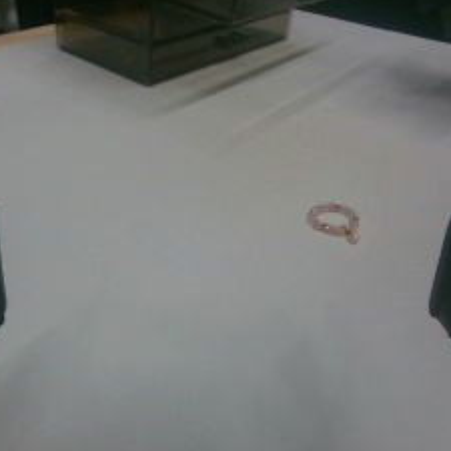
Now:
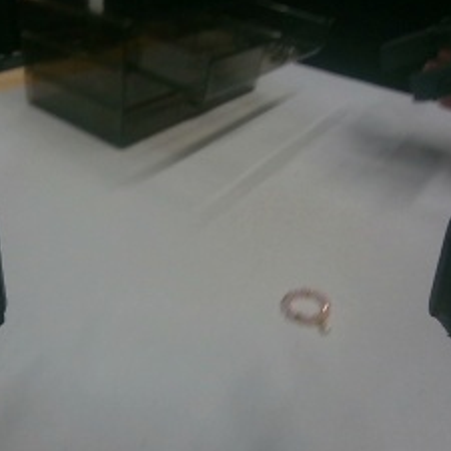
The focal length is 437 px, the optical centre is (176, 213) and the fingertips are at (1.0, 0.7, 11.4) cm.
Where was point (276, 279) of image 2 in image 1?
[302, 197]
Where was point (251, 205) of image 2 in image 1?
[280, 134]
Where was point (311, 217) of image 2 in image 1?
[342, 145]
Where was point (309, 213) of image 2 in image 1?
[340, 142]
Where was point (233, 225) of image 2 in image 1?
[260, 151]
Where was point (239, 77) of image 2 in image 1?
[269, 5]
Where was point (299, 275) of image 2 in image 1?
[327, 193]
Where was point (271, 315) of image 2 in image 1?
[297, 226]
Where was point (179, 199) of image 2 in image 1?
[205, 128]
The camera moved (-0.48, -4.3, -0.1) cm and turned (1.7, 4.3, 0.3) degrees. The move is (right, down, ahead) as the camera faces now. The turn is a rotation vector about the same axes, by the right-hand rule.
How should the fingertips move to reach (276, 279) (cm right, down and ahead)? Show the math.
Match in image 1: (302, 197)
Lens distortion: small
Corrected for the turn = (302, 197) rotated by (-1.7, -4.3, -0.3) degrees = (267, 210)
Shift in y = 210 - 279 = -69 px
Pixels from centre = 210 - 213 = -3 px
Depth = (focal length * move down - pixels from centre * move ahead) / shift = (437 * (-4.3) - (-3) * (-0.1)) / (-69) = (-1879.1 - 0.3) / (-69) = -1879.4 / (-69) = 27.2 cm
Right of the camera = (x - centre x) * depth / focal length = (276 - 176) * 27.2 / 437 = 6.2 cm
Down from the camera = (y - centre y) * depth / focal length = (279 - 213) * 27.2 / 437 = 4.1 cm
Offset = (right, down, depth) - fingertips = (6.2, 4.1, 27.2) - (1.0, 0.7, 11.4) = (5.2, 3.4, 15.8) cm
Between the fingers? no
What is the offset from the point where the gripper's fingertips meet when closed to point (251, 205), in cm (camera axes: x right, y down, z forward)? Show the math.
Match in image 1: (280, 134)
Lens distortion: small
Corrected for the turn = (280, 134) rotated by (-1.7, -4.3, -0.3) degrees = (245, 148)
Shift in y = 148 - 205 = -57 px
Pixels from centre = 148 - 213 = -65 px
Depth = (focal length * move down - pixels from centre * move ahead) / shift = (437 * (-4.3) - (-65) * (-0.1)) / (-57) = (-1879.1 - 6.5) / (-57) = -1885.6 / (-57) = 33.1 cm
Right of the camera = (x - centre x) * depth / focal length = (251 - 176) * 33.1 / 437 = 5.7 cm
Down from the camera = (y - centre y) * depth / focal length = (205 - 213) * 33.1 / 437 = -0.6 cm
Offset = (right, down, depth) - fingertips = (5.7, -0.6, 33.1) - (1.0, 0.7, 11.4) = (4.7, -1.3, 21.7) cm
Between the fingers? no
